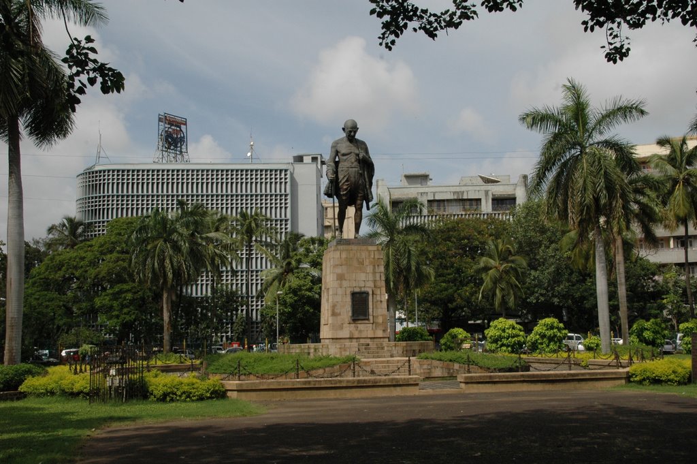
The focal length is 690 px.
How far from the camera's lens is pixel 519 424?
1132 centimetres

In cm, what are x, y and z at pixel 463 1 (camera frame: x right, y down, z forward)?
(165, -329, 992)

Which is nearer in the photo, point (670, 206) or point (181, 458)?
point (181, 458)

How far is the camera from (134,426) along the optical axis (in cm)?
1253

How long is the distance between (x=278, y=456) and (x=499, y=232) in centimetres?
5651

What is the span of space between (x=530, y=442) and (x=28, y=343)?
4019cm

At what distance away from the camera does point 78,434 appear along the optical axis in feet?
37.6

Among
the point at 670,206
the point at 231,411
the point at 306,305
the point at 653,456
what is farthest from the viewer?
the point at 306,305

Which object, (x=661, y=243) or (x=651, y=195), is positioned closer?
(x=651, y=195)

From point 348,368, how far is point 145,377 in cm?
560

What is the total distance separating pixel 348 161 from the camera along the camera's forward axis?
24.0 meters

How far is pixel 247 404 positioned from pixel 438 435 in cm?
642

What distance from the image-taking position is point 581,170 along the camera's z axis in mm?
27219

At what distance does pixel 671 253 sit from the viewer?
226ft

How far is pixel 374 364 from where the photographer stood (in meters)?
20.8

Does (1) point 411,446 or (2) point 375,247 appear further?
(2) point 375,247

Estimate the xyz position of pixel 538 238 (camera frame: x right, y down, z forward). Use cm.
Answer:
(1649, 59, 6028)

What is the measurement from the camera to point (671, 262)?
68.8 meters

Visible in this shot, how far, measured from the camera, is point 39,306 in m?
50.9

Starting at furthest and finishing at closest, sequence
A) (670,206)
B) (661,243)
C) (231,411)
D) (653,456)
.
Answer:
(661,243), (670,206), (231,411), (653,456)

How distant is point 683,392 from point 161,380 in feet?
41.0

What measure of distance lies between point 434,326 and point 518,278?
18.4 m

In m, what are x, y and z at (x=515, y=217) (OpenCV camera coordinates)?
(15.32, -1.37, 63.53)
